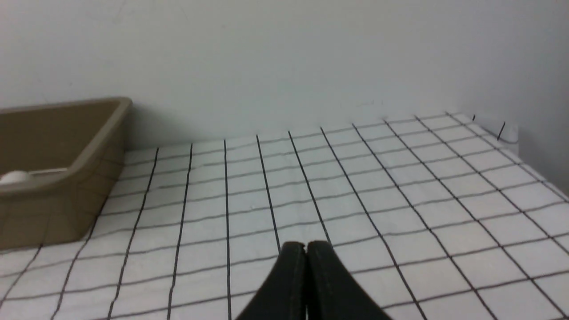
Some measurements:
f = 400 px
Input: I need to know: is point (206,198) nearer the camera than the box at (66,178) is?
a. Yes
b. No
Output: b
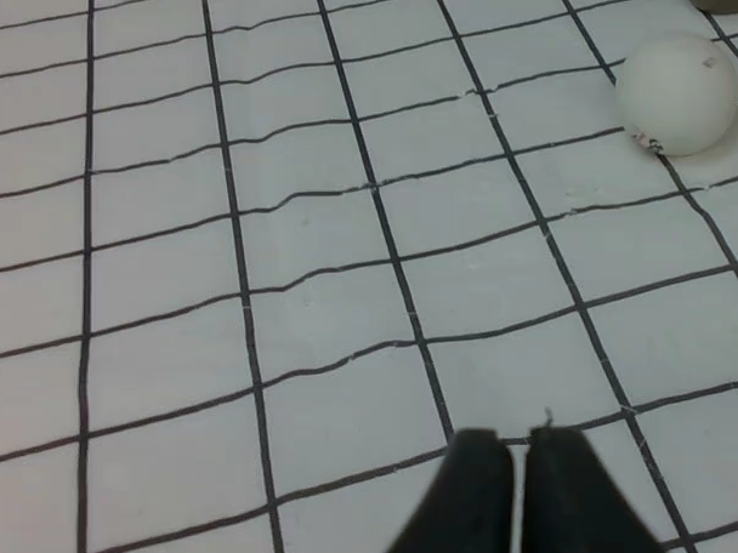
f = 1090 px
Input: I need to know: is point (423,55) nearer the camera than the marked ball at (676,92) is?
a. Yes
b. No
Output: b
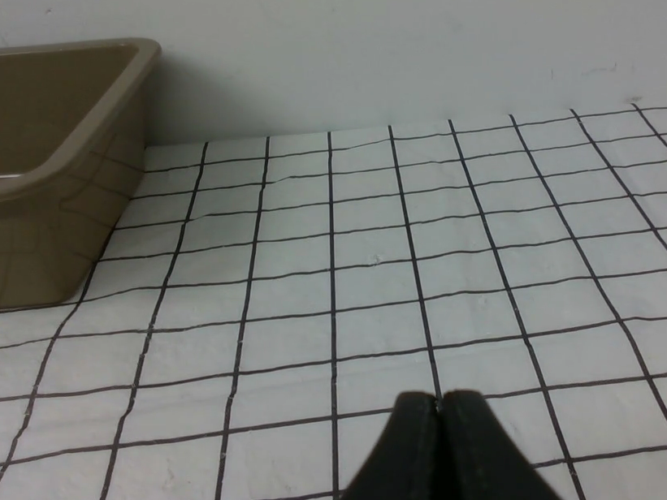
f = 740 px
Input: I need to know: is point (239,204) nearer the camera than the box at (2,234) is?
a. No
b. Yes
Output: a
